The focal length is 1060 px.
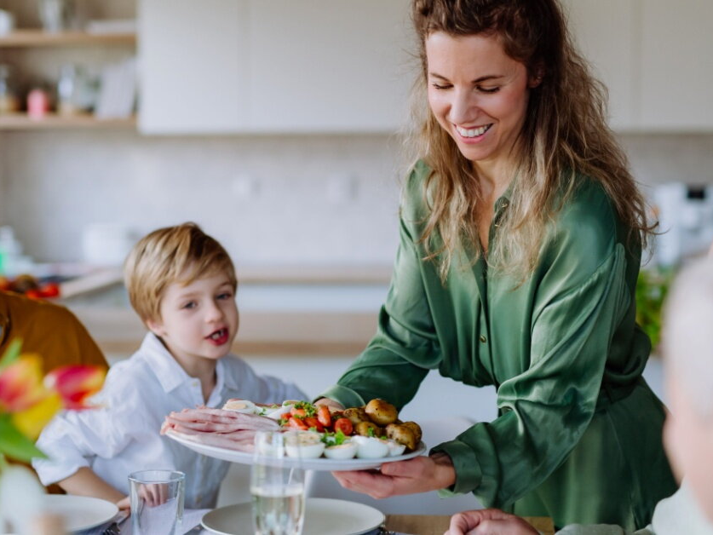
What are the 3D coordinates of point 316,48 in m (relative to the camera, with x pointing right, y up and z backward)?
(-0.19, 1.03, -4.96)

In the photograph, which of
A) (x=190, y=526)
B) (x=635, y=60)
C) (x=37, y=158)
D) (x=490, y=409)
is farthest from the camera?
(x=37, y=158)

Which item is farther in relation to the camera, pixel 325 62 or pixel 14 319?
pixel 325 62

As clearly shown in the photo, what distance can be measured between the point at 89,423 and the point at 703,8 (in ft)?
12.3

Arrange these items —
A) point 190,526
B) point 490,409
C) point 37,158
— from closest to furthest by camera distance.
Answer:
1. point 190,526
2. point 490,409
3. point 37,158

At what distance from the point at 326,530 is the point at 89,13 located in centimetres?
451

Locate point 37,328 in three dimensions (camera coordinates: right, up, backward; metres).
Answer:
(-0.68, -0.13, -2.27)

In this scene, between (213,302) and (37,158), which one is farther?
(37,158)

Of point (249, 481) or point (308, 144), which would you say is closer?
point (249, 481)

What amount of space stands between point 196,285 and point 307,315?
796mm

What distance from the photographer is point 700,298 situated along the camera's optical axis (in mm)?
781

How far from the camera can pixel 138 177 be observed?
5659 mm

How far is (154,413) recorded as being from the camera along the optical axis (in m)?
2.11

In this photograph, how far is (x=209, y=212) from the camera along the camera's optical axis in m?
5.60

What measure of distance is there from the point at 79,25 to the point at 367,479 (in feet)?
14.6

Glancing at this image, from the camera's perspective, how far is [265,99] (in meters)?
5.02

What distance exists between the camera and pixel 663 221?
511cm

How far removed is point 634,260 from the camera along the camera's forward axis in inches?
67.9

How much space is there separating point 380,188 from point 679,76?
1.56 metres

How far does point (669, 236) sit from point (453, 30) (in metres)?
3.82

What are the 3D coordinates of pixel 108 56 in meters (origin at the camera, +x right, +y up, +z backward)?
(-1.29, 1.10, -5.53)

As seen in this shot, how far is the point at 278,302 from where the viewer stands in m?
5.00

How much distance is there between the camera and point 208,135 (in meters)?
5.57
